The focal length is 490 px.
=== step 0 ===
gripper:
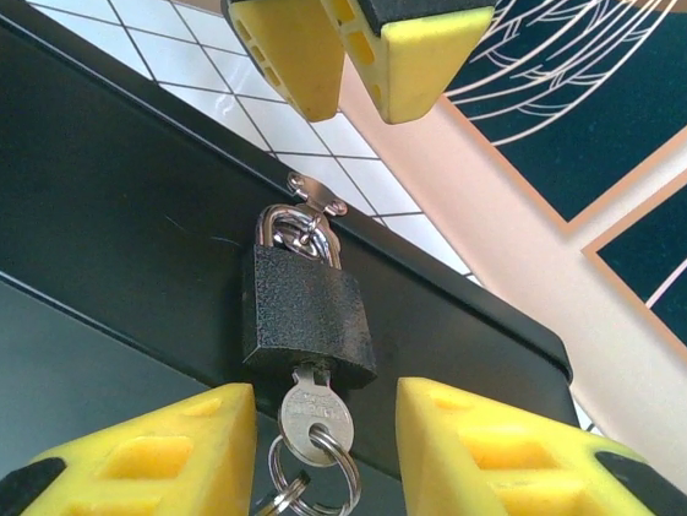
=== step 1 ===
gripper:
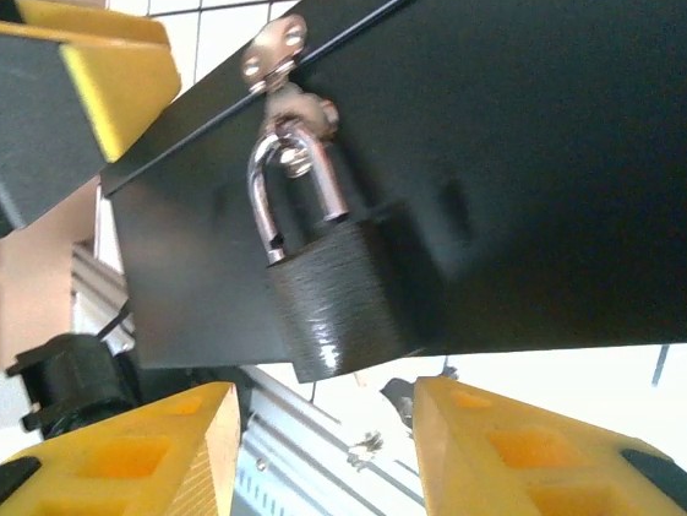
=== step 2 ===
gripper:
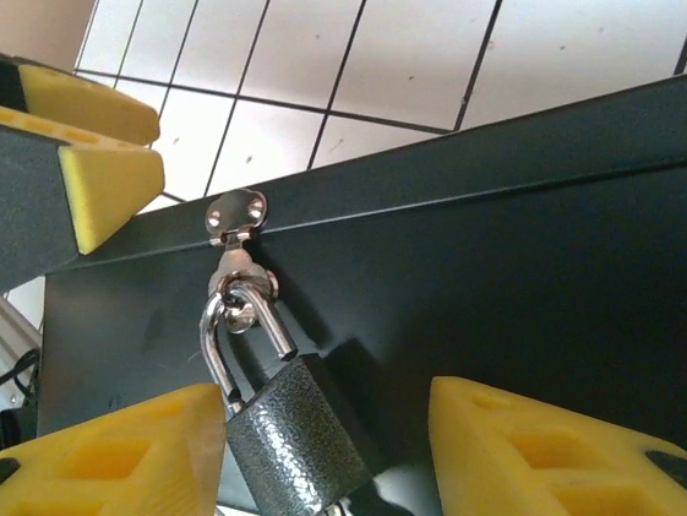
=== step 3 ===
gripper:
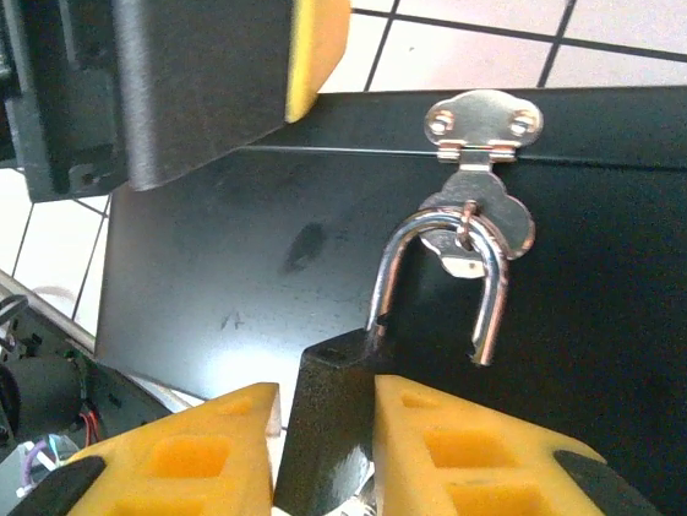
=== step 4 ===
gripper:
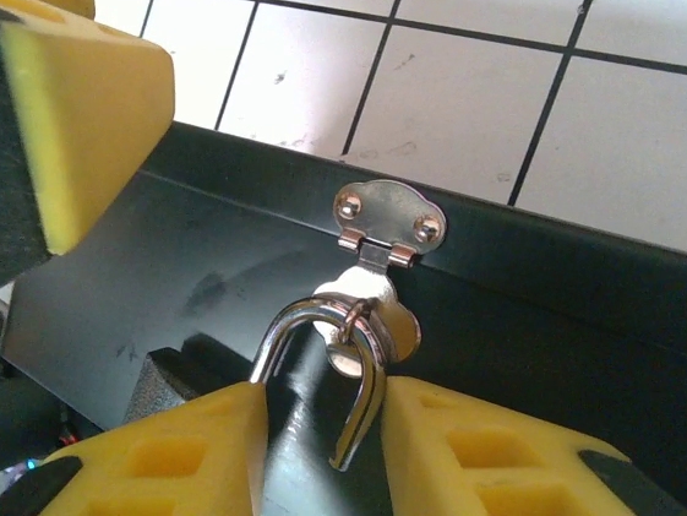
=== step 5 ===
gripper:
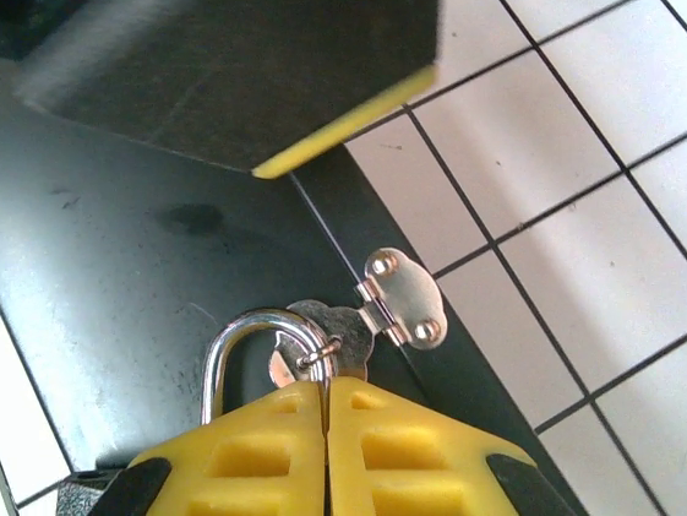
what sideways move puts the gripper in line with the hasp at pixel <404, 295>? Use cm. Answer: The arm's lateral step to align the jaws with the hasp at pixel <404, 295> is 1.6 centimeters right.
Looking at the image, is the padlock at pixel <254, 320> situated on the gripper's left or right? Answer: With respect to the fingers, the padlock at pixel <254, 320> is located on the left.
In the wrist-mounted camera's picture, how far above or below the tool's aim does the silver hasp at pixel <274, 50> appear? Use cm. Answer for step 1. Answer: The up/down offset of the silver hasp at pixel <274, 50> from the tool axis, in the end effector's frame, is 5.8 centimeters up.
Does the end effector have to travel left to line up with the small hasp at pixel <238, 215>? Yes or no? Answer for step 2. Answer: Yes.
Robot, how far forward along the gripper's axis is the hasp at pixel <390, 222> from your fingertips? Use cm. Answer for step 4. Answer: Measured along the approach axis, the fingertips are short of the hasp at pixel <390, 222> by 1.8 centimeters.
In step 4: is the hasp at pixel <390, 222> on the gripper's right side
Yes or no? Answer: Yes.
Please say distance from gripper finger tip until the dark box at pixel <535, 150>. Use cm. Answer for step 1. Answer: Measured at the fingertips, my distance to the dark box at pixel <535, 150> is 6.0 centimeters.
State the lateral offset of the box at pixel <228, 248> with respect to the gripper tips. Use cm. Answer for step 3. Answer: The TCP must translate sideways to align with the box at pixel <228, 248>, by 2.6 centimeters left.
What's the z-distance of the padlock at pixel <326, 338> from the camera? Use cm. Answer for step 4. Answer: The padlock at pixel <326, 338> lies at roughly 10.1 centimeters from the camera.
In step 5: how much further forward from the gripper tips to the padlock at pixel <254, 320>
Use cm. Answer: Looking down the gripper's axis, the fingertips are behind the padlock at pixel <254, 320> by 1.5 centimeters.
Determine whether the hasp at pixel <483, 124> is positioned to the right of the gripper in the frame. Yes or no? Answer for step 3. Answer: Yes.
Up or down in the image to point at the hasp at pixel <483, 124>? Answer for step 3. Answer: To be aimed dead at the hasp at pixel <483, 124>, I should move in my camera view up.
